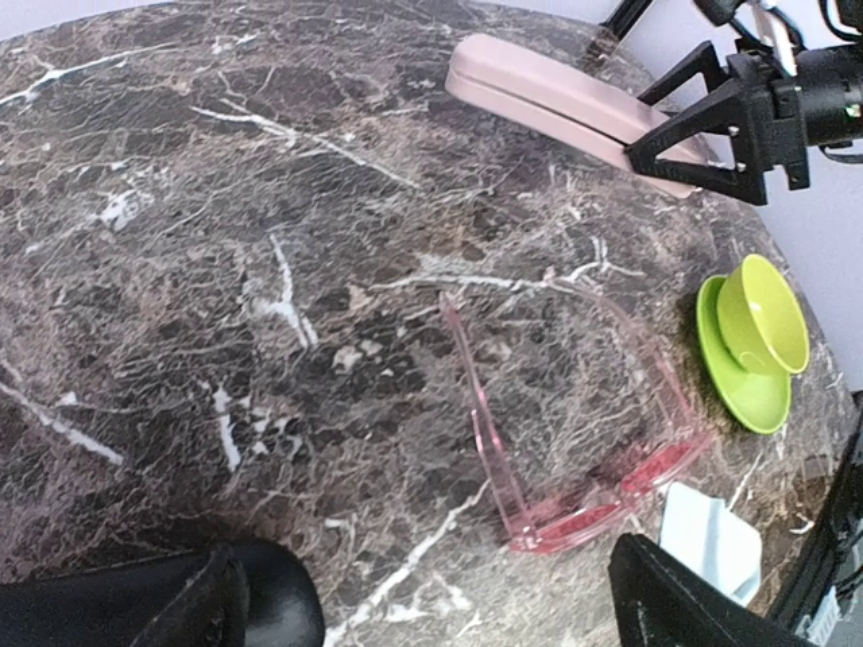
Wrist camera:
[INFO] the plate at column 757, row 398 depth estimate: 0.332 m
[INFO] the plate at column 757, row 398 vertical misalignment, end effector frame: Down 0.107 m
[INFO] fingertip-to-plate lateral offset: Right 0.295 m
